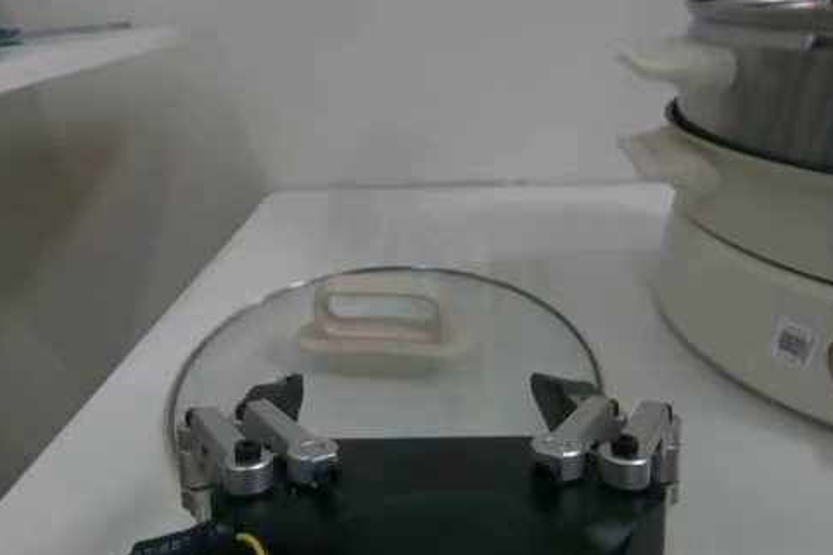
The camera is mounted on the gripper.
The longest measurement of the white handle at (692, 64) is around 7 cm.
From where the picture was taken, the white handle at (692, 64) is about 31 cm away.
